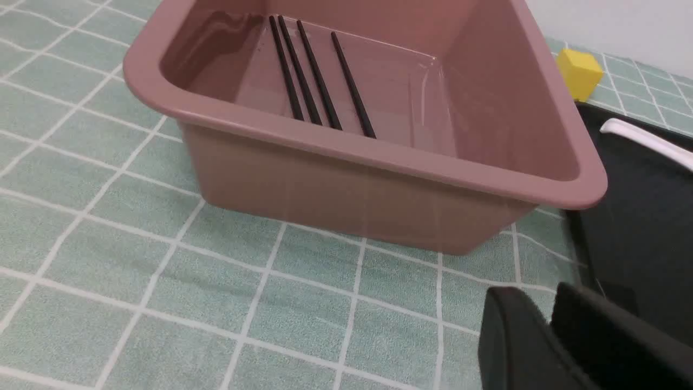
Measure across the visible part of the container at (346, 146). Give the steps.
Real size ≈ 20.6 cm
Opposite edges: (180, 127), (584, 127)
Size in pixels = 584 - 180 = 404 px
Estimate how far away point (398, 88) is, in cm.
40.3
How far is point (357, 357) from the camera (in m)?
0.228
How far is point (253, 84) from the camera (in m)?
0.353
